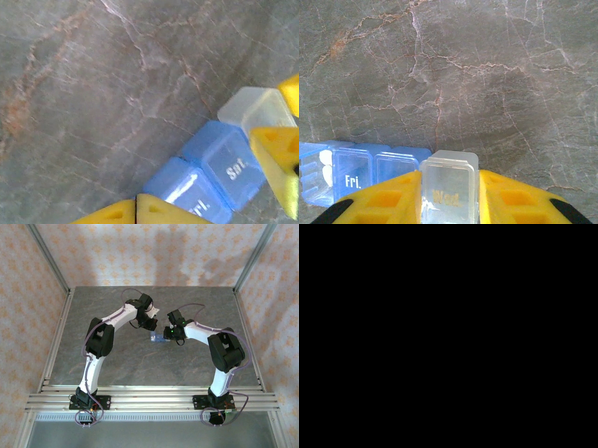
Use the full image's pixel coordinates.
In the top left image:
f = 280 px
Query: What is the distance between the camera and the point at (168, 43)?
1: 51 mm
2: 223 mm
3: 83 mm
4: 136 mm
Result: 4
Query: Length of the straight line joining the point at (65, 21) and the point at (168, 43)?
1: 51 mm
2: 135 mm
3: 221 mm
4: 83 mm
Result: 1
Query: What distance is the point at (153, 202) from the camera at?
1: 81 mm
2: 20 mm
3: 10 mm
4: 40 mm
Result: 1
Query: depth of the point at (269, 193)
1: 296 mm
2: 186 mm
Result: 2
